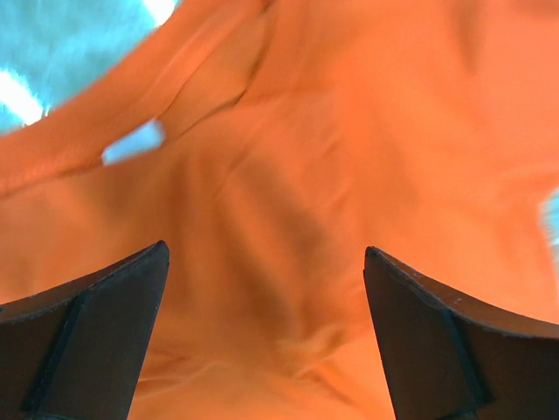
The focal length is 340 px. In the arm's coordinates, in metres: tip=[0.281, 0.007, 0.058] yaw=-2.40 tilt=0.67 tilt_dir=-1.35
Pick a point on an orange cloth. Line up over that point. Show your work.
Orange cloth: at (334, 127)
Spot straight below the gripper: (237, 220)
Error right in the image: about 0.057 m
Error up in the image: about 0.050 m
Image right, in the arm's axes = (cos(yaw), sin(yaw)) = (cos(-2.40), sin(-2.40)) = (-0.737, -0.675)
Image up, in the arm's axes = (-sin(yaw), cos(yaw)) = (0.675, -0.737)
Move = error right * image right + error up * image up = 0.057 * (-0.737, -0.675) + 0.050 * (0.675, -0.737) = (-0.008, -0.075) m
Target = tip + move = (0.281, 0.007) + (-0.008, -0.075) = (0.273, -0.068) m
Length of the move = sqrt((-0.008)^2 + (-0.075)^2) = 0.075 m
Lined up already (within 0.02 m)? 0.075 >= 0.02, so no
